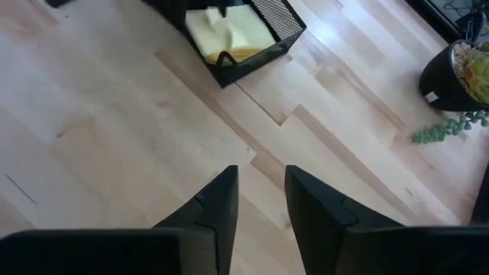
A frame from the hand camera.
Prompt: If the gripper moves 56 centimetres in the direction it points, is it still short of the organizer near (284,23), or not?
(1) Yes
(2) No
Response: (2) No

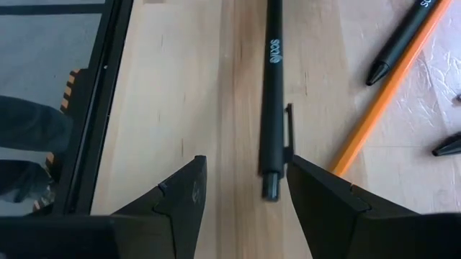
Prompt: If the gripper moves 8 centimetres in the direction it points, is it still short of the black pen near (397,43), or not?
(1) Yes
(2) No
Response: (2) No

